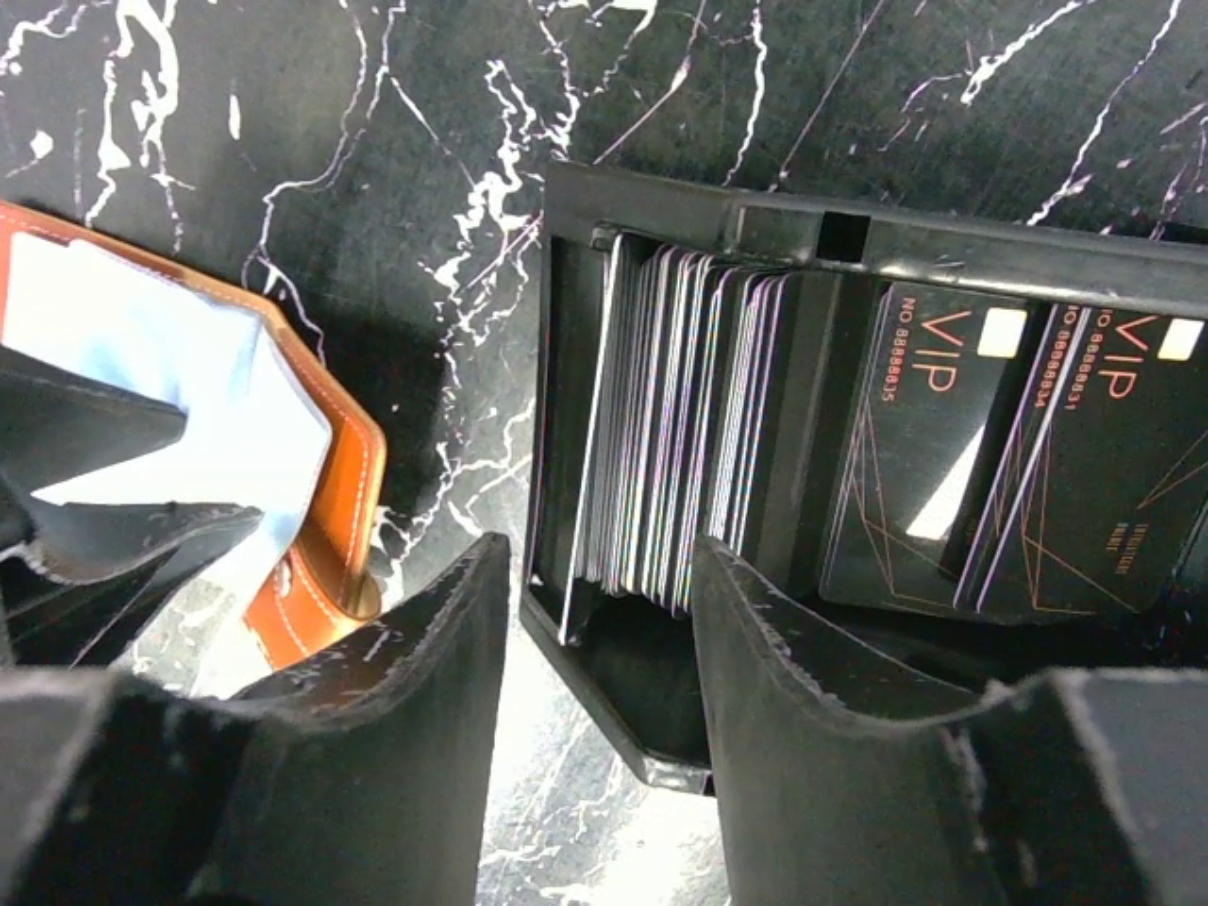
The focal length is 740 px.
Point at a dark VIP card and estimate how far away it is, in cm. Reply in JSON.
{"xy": [946, 367], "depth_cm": 17.1}
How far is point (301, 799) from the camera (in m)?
0.05
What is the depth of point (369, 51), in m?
0.18
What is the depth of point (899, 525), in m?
0.19
